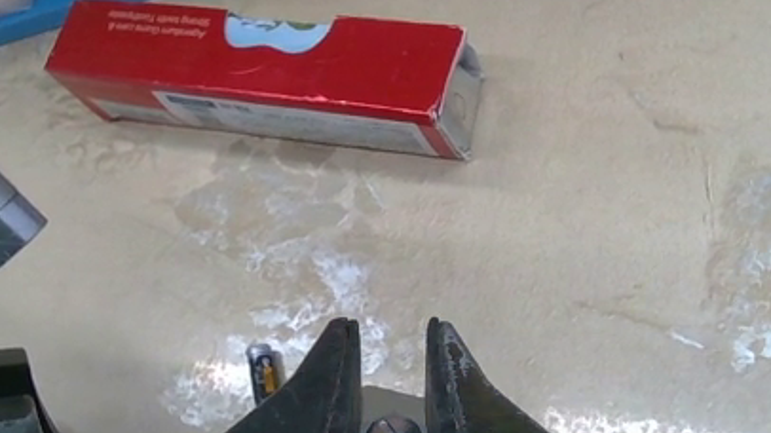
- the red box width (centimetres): 5
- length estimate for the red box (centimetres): 19
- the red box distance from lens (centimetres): 28
